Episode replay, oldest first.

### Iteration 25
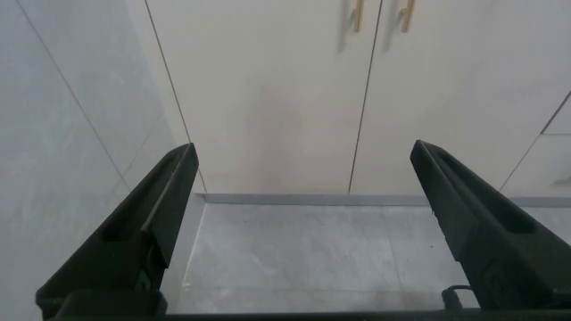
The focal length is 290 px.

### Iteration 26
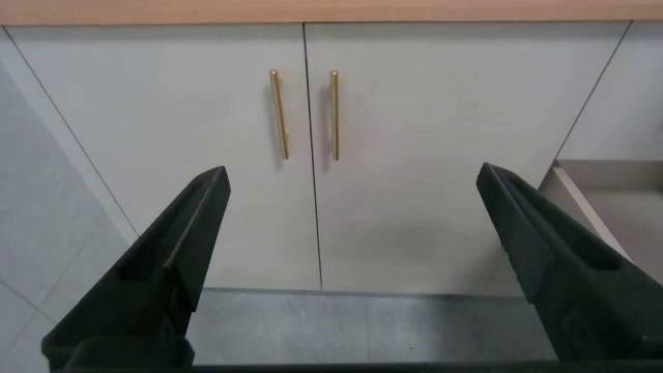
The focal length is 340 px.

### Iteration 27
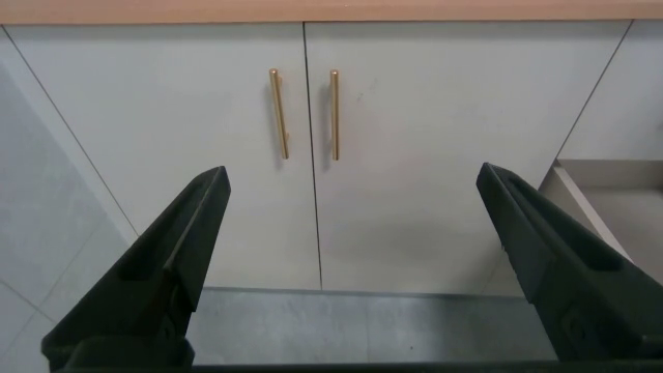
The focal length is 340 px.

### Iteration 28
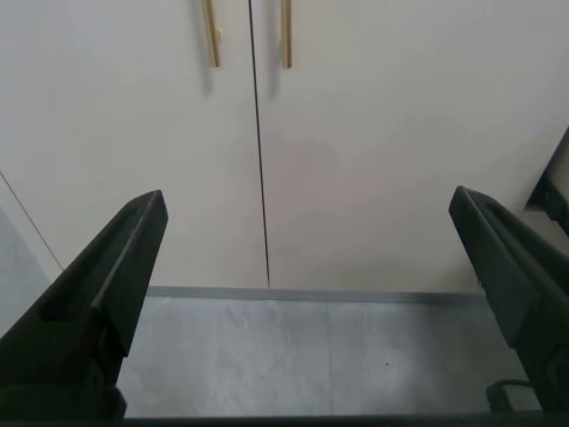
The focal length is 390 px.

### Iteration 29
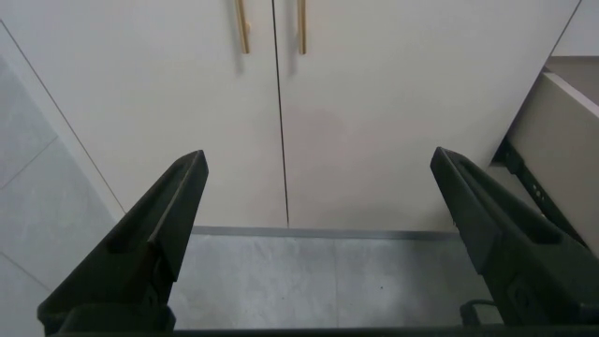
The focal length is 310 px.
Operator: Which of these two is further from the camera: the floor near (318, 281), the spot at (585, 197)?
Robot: the floor near (318, 281)
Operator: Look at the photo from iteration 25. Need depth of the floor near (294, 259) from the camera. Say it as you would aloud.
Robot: seventy-eight centimetres
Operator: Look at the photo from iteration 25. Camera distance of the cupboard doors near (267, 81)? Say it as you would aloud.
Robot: fifty-eight centimetres
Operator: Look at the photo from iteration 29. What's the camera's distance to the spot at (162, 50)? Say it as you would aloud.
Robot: forty-five centimetres
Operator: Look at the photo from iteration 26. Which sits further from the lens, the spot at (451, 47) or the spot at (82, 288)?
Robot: the spot at (82, 288)
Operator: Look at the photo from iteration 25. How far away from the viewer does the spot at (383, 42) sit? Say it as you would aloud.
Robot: fifty-three centimetres
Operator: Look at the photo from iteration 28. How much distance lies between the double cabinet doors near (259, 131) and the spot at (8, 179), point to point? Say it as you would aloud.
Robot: thirty-eight centimetres
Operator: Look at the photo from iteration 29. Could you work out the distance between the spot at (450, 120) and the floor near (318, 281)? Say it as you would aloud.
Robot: forty-seven centimetres
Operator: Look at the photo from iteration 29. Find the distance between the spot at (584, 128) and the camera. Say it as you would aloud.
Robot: forty-one centimetres
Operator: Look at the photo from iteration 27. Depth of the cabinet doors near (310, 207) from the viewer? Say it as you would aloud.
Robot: sixty-four centimetres
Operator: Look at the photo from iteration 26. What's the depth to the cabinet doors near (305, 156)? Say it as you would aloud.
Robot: fifty-six centimetres
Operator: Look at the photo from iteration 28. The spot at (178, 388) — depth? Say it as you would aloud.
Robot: seventy centimetres
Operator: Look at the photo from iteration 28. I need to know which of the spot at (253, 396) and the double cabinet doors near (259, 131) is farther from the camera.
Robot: the spot at (253, 396)
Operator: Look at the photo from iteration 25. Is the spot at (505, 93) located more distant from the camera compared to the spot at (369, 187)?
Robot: no
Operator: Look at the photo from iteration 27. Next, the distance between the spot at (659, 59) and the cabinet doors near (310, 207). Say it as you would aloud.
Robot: fifty-five centimetres
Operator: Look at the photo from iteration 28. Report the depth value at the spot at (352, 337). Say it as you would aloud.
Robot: seventy-seven centimetres
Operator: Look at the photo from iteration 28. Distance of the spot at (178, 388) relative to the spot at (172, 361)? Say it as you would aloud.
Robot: five centimetres
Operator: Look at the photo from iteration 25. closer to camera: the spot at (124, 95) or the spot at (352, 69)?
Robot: the spot at (124, 95)
